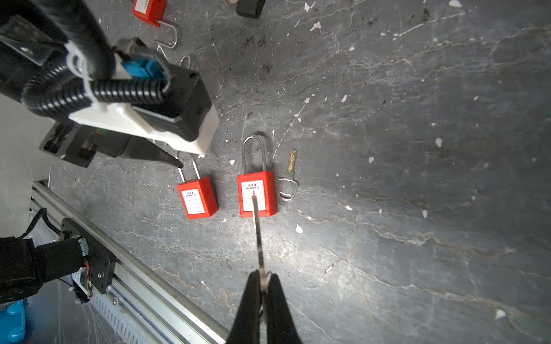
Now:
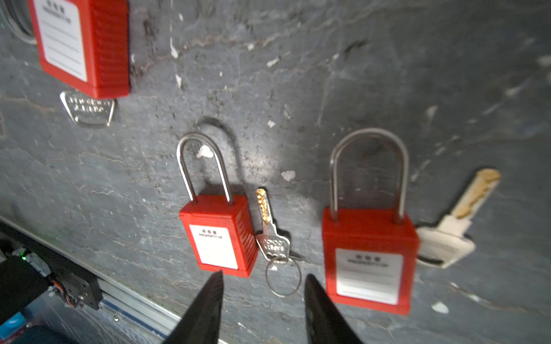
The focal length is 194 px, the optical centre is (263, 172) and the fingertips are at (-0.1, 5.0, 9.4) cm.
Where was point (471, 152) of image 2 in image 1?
[287, 145]
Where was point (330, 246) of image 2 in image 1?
[239, 182]
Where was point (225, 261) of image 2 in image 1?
[198, 209]
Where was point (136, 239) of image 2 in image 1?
[155, 215]
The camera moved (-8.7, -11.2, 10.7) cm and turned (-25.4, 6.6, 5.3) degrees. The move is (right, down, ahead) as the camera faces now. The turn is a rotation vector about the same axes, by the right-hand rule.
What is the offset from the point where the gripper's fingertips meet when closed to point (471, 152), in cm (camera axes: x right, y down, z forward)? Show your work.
Match in image 1: (287, 145)
Lens distortion: small
With the camera's turn undone = (287, 145) rotated by (25.4, -6.6, -5.3) degrees = (259, 44)
Shift in x = 259 − 471 = -212 px
Pixels from centre = 259 − 263 = -4 px
Depth = (focal length × move right − pixels from centre × move ahead) ÷ shift = (194 × (-8.7) − (-4) × 10.7) ÷ (-212) = (-1687.8 − (-42.8)) ÷ (-212) = -1645 ÷ (-212) = 7.8 cm
Right of the camera = (x − centre x) × depth ÷ focal length = (471 − 263) × 7.8 ÷ 194 = 8.4 cm
Down from the camera = (y − centre y) × depth ÷ focal length = (152 − 172) × 7.8 ÷ 194 = -0.8 cm
From the fingertips = (right, down, depth) − fingertips = (8.4, -0.8, 7.8) − (-0.1, 5.0, 9.4) = (8.5, -5.8, -1.6) cm
Between the fingers? no
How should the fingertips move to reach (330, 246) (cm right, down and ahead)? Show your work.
Match in image 1: (239, 182)
Lens distortion: small
With the camera's turn undone = (239, 182) rotated by (25.4, -6.6, -5.3) degrees = (210, 95)
Shift in y = 95 − 246 = -151 px
Pixels from centre = 95 − 172 = -77 px
Depth = (focal length × move down − pixels from centre × move ahead) ÷ shift = (194 × (-11.2) − (-77) × 10.7) ÷ (-151) = (-2172.8 − (-823.9)) ÷ (-151) = -1348.9 ÷ (-151) = 8.9 cm
Right of the camera ≈ 3.1 cm
Down from the camera ≈ 3.2 cm
From the fingertips = (right, down, depth) − fingertips = (3.1, 3.2, 8.9) − (-0.1, 5.0, 9.4) = (3.2, -1.8, -0.5) cm
Between the fingers? no
